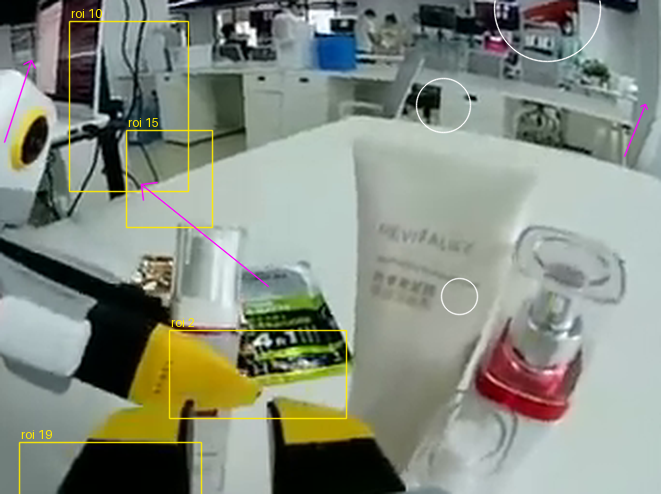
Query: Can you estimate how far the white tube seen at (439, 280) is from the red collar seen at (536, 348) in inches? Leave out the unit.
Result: 1.6
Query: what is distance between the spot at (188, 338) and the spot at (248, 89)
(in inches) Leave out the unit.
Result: 123.3
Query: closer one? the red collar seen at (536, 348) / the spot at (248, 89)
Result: red collar seen at (536, 348)
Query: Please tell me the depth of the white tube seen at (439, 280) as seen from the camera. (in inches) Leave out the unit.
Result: 5.2
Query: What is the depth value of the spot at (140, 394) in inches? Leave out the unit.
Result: 4.7
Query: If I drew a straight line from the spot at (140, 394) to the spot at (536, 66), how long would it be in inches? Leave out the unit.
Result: 190.1
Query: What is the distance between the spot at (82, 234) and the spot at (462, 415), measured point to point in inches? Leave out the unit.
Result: 20.1
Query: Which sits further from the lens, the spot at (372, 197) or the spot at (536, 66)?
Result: spot at (536, 66)
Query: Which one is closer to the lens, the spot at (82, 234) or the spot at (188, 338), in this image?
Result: spot at (188, 338)
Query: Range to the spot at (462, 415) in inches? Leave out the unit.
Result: 4.7
